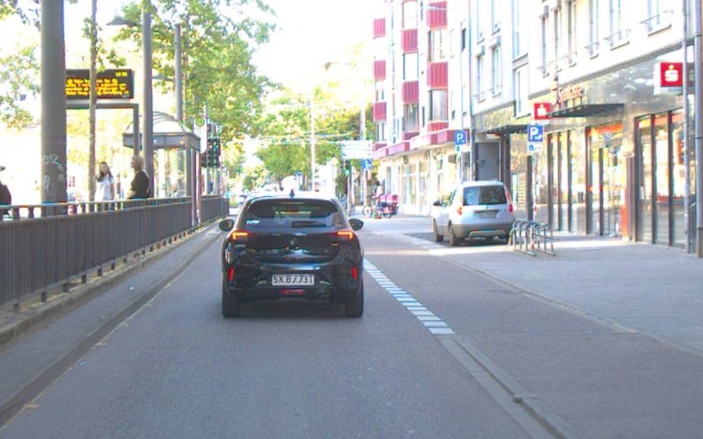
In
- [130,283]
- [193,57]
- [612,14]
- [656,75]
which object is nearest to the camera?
[130,283]

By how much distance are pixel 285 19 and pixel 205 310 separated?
2671 centimetres

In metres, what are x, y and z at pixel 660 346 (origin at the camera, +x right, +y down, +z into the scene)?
(3.04, 1.19, 13.20)

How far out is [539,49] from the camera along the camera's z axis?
4383 cm

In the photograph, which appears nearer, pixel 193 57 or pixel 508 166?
pixel 193 57

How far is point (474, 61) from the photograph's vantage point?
56.1 meters

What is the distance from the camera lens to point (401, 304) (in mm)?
18548

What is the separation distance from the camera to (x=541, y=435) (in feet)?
28.3

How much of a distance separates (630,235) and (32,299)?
23.2m

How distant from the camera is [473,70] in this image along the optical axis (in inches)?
2224

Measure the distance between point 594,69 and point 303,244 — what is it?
23507mm

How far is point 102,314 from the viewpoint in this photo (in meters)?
15.1

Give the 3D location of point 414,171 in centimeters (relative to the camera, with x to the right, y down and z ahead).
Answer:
(366, -268, 7739)

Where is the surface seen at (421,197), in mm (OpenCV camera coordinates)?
(3863, -1192, 73818)

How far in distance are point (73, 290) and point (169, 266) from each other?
9321 millimetres

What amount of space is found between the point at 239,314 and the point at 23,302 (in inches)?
142

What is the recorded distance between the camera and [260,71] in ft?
143

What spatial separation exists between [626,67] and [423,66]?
130 feet

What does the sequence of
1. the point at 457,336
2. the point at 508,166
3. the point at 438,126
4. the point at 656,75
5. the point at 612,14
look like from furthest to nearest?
the point at 438,126 > the point at 508,166 > the point at 612,14 > the point at 656,75 > the point at 457,336

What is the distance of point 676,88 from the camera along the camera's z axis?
96.3 ft

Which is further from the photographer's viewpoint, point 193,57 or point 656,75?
point 193,57

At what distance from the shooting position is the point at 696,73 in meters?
28.0

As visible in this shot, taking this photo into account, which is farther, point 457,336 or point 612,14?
point 612,14
